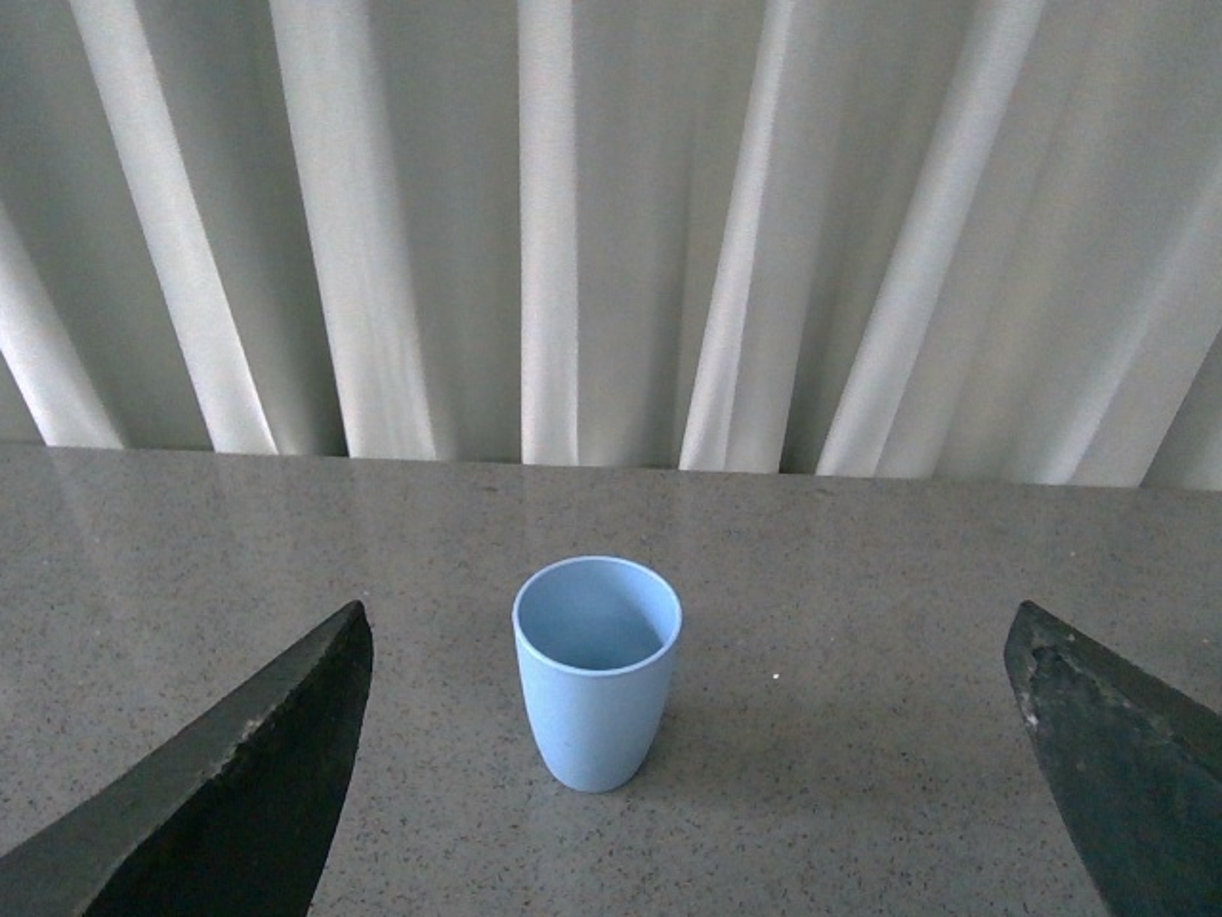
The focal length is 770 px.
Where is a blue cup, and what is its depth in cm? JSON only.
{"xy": [596, 619], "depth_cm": 40.7}
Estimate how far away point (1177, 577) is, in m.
0.55
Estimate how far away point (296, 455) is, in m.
0.67
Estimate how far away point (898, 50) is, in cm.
50.2
